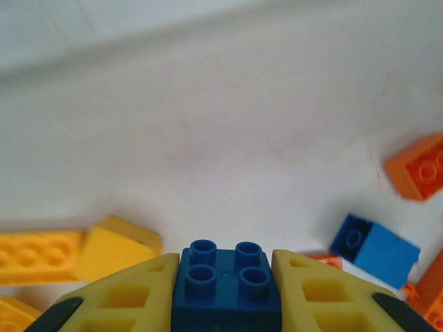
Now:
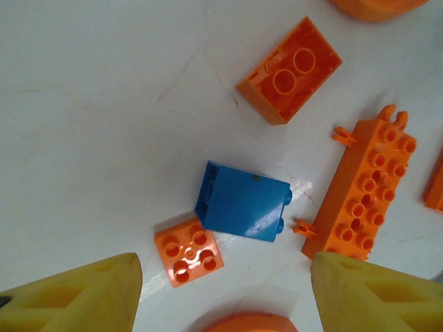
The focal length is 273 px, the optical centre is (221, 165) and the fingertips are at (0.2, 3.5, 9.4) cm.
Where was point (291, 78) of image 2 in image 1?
[432, 171]
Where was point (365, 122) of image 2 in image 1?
out of view
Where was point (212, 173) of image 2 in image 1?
[354, 224]
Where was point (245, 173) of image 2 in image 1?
[391, 233]
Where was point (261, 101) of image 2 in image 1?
[407, 181]
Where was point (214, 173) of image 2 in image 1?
[358, 225]
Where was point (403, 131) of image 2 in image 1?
out of view
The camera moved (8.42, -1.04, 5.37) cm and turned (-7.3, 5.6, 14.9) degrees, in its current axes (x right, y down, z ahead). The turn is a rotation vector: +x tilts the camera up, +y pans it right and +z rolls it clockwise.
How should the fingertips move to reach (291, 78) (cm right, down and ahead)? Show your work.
Match in image 1: (432, 171)
Lens distortion: small
With the camera's turn undone = (432, 171) rotated by (7.3, -5.6, -14.9) degrees = (386, 89)
Shift in x = 386 − 291 = 95 px
Pixels from centre = 386 − 221 = 165 px
Depth = (focal length × move right − pixels from centre × move ahead) ÷ shift = (273 × 8.42 − 165 × 5.37) ÷ 95 = (2298.66 − 886.05) ÷ 95 = 1412.61 ÷ 95 = 14.9 cm
Right of the camera = (x − centre x) × depth ÷ focal length = (291 − 221) × 14.9 ÷ 273 = 3.8 cm
Down from the camera = (y − centre y) × depth ÷ focal length = (78 − 165) × 14.9 ÷ 273 = -4.7 cm
Offset = (right, down, depth) − fingertips = (3.8, -4.7, 14.9) − (0.2, 3.5, 9.4) = (3.6, -8.2, 5.5) cm
If I closed now, would that point be between the fingertips? no
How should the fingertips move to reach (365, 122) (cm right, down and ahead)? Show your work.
Match in image 1: out of view, so can't triangulate
Depth ≈ 17.1 cm
Right of the camera = (x − centre x) × depth ÷ focal length = (365 − 221) × 17.1 ÷ 273 = 9.0 cm
Down from the camera = (y − centre y) × depth ÷ focal length = (122 − 165) × 17.1 ÷ 273 = -2.7 cm
Offset = (right, down, depth) − fingertips = (9.0, -2.7, 17.1) − (0.2, 3.5, 9.4) = (8.8, -6.2, 7.7) cm
If I closed now, would that point be between the fingertips? no
